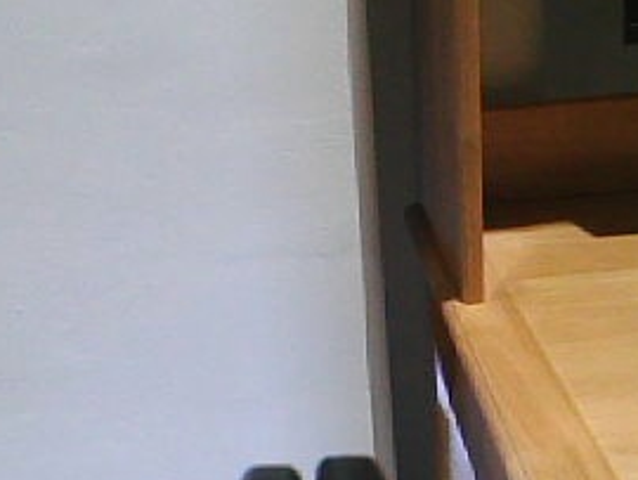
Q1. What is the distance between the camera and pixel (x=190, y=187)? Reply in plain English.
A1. Looks like 76.1 cm.

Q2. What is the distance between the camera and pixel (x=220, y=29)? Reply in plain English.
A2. Looks like 72.8 cm.

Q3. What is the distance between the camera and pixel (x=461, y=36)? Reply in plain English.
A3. Looks like 74.0 cm.

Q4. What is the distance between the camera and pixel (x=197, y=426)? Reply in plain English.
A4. Looks like 81.8 cm.

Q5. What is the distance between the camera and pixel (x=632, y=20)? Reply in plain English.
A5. Looks like 82.0 cm.

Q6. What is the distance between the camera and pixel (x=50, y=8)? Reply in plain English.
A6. Looks like 72.1 cm.

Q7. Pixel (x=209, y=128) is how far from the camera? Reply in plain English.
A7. It's 74.9 cm away.

